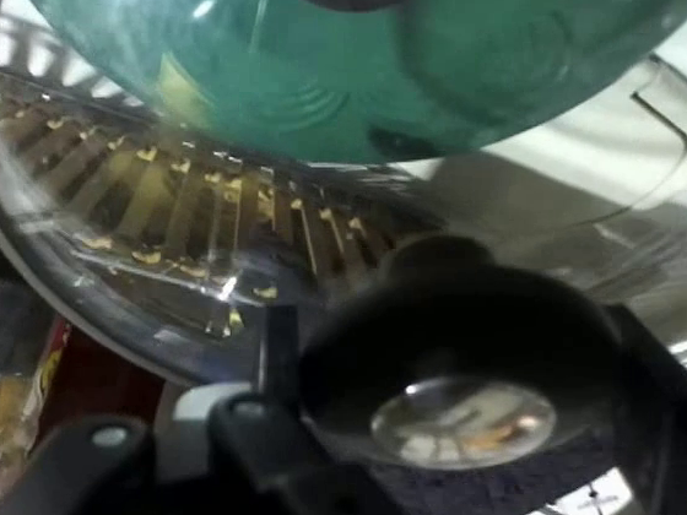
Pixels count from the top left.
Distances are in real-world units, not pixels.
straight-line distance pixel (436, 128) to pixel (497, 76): 0.03 m.
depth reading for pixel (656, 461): 0.14 m.
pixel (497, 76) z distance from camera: 0.31 m.
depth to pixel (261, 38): 0.30 m.
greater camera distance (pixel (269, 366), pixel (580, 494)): Pixel (580, 494).
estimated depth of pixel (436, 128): 0.34 m.
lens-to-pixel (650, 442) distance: 0.14 m.
